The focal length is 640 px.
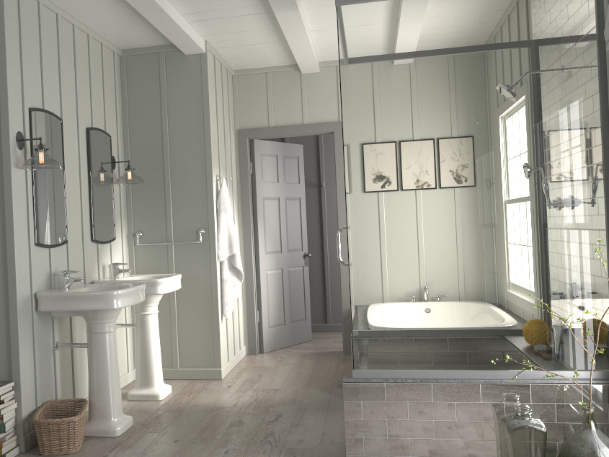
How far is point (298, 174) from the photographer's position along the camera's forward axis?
6807mm

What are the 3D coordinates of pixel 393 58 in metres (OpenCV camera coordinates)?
(0.43, -0.83, 3.19)

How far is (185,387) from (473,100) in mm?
3117

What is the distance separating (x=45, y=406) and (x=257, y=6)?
3.01 m

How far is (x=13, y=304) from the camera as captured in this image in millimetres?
3495

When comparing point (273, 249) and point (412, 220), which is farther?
point (273, 249)

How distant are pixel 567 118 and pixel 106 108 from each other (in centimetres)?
331

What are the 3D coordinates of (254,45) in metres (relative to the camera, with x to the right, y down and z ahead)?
(-0.43, -1.56, 5.41)

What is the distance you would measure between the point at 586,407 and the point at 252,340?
12.2ft

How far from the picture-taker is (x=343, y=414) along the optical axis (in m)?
4.16

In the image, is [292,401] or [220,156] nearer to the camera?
[292,401]

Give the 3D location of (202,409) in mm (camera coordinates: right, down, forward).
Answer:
(-700, 1243, 4337)

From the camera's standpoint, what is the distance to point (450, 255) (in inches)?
125

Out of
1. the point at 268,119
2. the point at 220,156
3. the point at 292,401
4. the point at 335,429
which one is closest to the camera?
the point at 335,429

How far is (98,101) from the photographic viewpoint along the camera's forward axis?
15.6 feet

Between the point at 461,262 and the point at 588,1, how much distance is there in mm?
1332

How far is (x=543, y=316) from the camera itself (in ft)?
10.3

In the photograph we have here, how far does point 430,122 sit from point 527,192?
0.56 metres

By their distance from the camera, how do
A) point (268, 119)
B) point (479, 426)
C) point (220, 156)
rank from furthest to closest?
point (268, 119)
point (220, 156)
point (479, 426)

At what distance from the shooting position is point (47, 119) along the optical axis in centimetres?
393

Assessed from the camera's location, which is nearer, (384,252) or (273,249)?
(384,252)

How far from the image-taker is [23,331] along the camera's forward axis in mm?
3542

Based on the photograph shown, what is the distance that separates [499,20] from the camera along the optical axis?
3141mm
